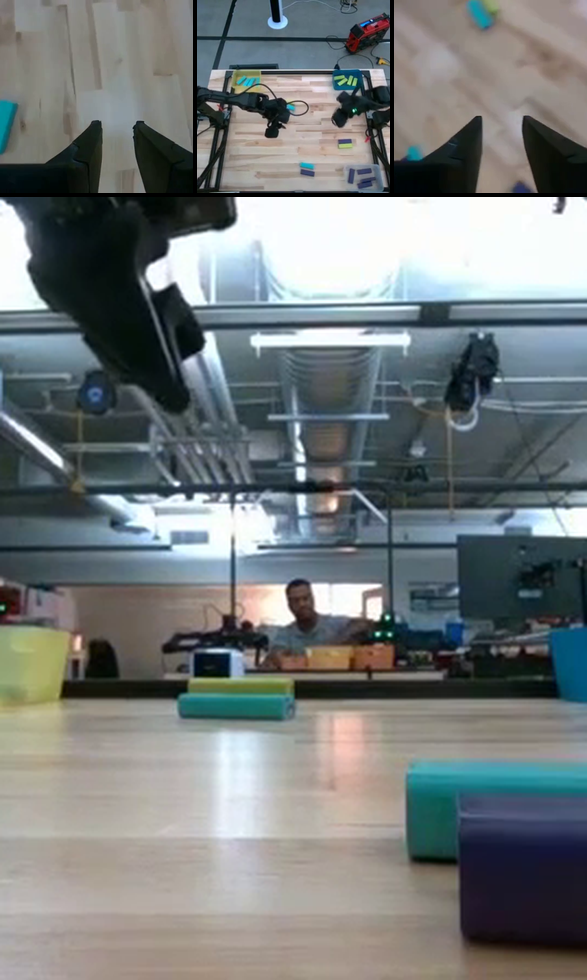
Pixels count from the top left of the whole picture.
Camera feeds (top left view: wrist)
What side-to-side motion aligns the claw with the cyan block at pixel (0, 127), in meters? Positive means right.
-0.156
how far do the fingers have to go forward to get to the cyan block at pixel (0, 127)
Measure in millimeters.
118
